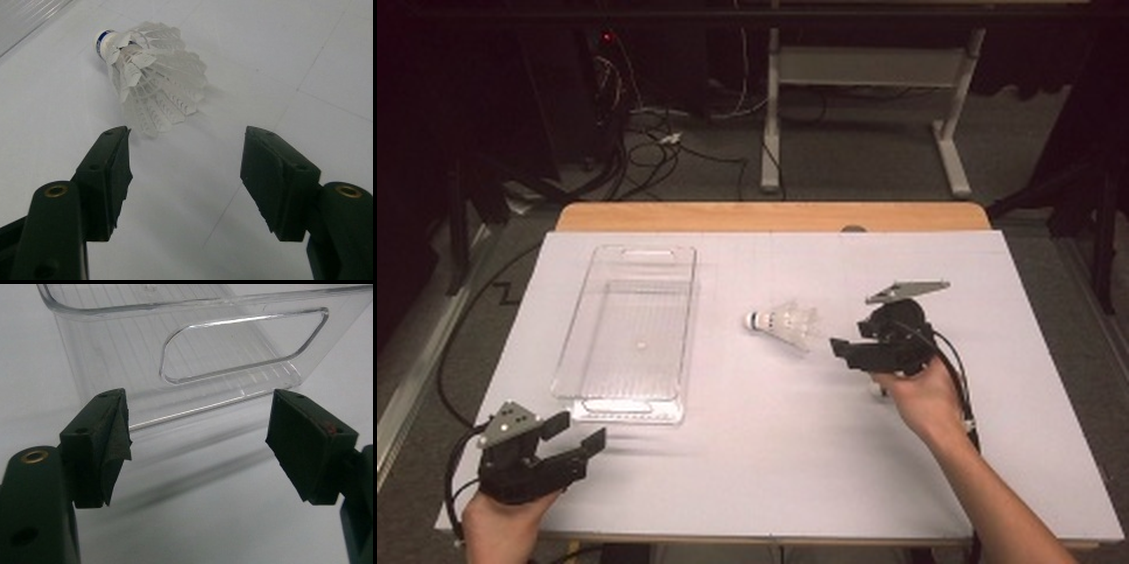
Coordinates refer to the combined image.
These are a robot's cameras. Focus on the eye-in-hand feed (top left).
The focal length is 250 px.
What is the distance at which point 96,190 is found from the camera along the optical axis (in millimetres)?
72

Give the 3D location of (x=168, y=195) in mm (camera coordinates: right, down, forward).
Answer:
(-12, 36, 166)

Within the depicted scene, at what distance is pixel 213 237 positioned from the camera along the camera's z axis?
0.507ft

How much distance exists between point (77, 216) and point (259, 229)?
0.125 m

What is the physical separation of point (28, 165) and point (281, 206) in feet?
0.575

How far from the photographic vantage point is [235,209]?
0.162 m

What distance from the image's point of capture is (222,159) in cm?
17.8

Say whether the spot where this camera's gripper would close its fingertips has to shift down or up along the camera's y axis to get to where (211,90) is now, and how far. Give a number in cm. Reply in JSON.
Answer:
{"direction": "up", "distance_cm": 4.6}

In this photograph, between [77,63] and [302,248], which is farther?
[77,63]

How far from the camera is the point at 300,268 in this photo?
0.481ft

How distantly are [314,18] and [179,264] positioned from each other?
236 millimetres

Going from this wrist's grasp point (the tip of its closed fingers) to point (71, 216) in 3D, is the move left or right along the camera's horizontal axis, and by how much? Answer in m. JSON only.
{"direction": "left", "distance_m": 0.027}

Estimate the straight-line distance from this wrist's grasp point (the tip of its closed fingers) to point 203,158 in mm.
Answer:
67

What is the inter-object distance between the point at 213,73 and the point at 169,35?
51 mm

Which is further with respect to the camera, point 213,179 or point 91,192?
point 213,179

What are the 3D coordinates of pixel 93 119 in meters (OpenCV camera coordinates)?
(-0.073, -0.016, 0.194)

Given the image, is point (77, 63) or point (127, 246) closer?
point (127, 246)

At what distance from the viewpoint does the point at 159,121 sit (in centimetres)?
19.2

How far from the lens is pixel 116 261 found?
0.487 ft

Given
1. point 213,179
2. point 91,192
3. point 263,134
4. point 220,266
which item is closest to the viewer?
point 91,192

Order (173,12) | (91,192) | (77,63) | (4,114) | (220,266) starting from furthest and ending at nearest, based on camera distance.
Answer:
(173,12) → (77,63) → (4,114) → (220,266) → (91,192)

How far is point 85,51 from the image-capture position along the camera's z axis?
0.749ft

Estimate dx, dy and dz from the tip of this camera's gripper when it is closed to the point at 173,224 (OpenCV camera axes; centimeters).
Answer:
(-0.8, 4.6, 4.5)

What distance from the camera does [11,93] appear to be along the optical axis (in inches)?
8.20

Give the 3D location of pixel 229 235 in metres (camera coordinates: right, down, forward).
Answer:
(0.025, 0.057, 0.155)

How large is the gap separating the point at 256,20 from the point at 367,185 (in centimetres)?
16.4

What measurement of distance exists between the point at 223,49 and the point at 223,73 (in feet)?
0.086
